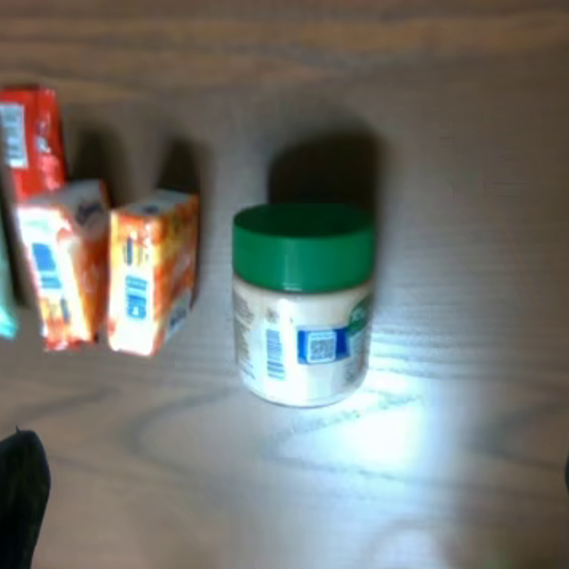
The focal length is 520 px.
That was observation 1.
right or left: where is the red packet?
Left
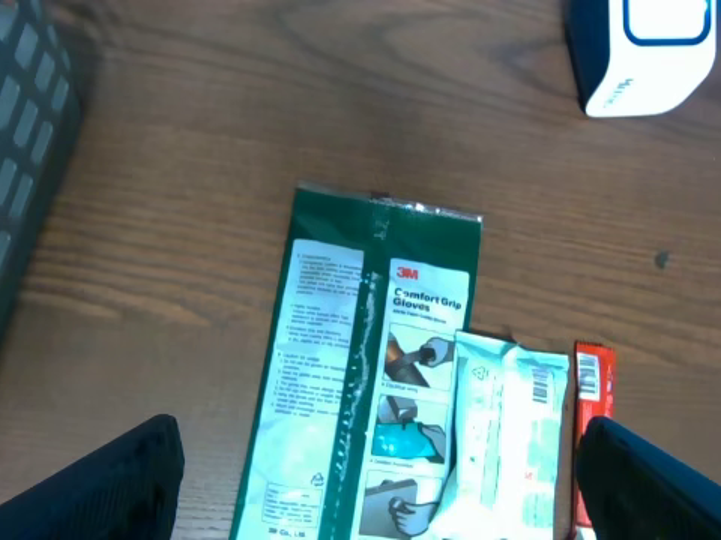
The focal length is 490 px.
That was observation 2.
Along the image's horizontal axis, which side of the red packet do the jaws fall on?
Left
